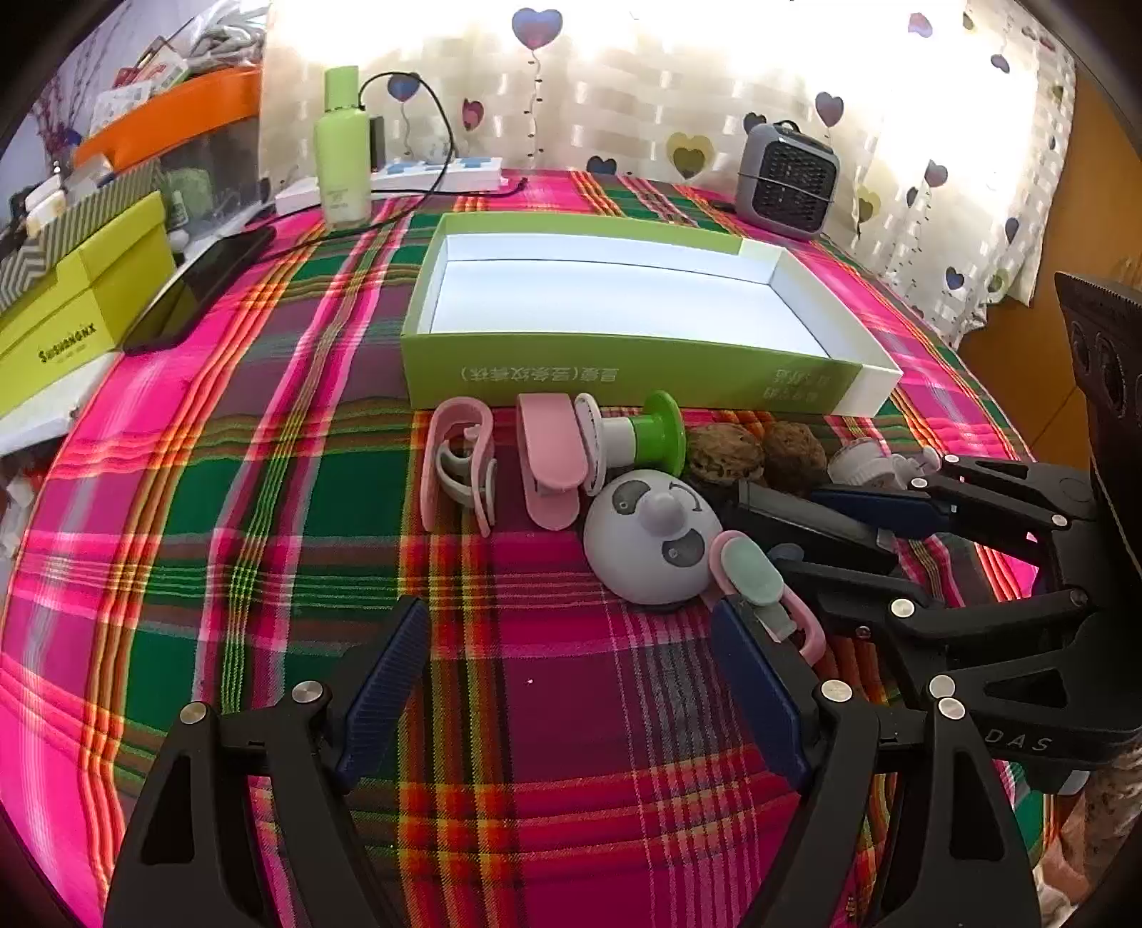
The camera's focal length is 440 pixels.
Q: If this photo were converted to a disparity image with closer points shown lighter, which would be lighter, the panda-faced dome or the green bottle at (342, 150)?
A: The panda-faced dome.
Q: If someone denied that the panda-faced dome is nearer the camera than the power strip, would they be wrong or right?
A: Wrong.
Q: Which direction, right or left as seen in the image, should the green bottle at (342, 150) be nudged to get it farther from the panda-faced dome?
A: Left.
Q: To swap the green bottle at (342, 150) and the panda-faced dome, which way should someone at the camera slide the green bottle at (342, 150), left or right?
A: Right.
